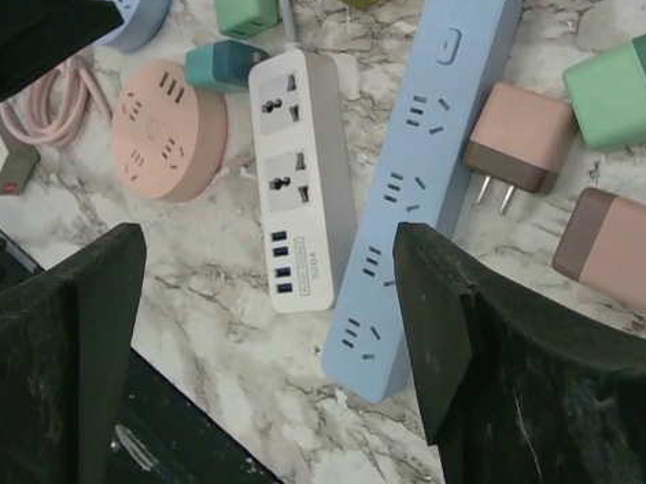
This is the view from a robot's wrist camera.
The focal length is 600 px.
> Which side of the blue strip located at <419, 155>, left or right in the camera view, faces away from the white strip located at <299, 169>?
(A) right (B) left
(A) right
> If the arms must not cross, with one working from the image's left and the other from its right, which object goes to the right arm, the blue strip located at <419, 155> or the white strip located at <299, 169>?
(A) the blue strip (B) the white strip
(A) the blue strip
